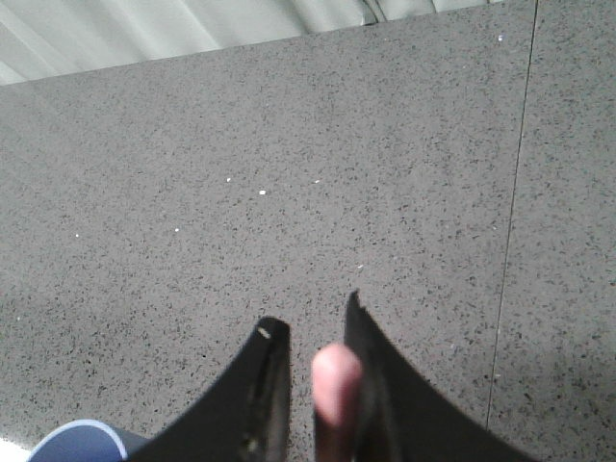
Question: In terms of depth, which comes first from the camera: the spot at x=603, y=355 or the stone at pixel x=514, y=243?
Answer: the spot at x=603, y=355

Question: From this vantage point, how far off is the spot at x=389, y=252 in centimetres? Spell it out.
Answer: thirty-four centimetres

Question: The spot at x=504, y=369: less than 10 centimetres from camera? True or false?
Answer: false

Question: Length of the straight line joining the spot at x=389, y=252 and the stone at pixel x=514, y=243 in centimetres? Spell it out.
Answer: eight centimetres

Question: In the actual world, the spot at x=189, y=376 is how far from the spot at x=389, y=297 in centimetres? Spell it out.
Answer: sixteen centimetres

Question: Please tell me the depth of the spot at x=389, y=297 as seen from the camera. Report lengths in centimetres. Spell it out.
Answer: thirty-two centimetres

